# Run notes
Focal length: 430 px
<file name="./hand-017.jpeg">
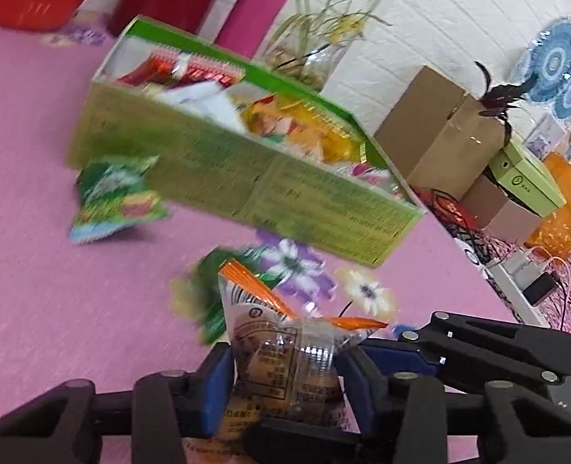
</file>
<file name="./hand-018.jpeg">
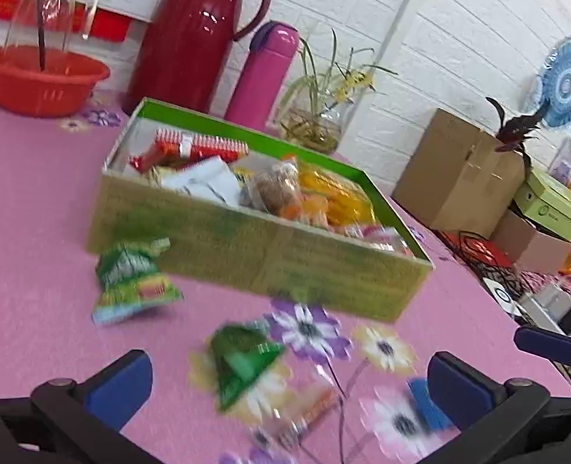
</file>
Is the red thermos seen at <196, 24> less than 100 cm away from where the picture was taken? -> yes
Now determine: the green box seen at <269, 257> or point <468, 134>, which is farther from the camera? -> point <468, 134>
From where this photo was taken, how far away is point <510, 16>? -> 84.8 cm
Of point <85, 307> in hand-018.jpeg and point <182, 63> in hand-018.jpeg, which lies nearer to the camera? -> point <85, 307> in hand-018.jpeg
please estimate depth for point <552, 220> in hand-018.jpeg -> 98.5 cm
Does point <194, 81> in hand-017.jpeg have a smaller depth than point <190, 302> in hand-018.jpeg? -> no
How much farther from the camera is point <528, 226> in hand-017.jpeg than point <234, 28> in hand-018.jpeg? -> 53.0 cm
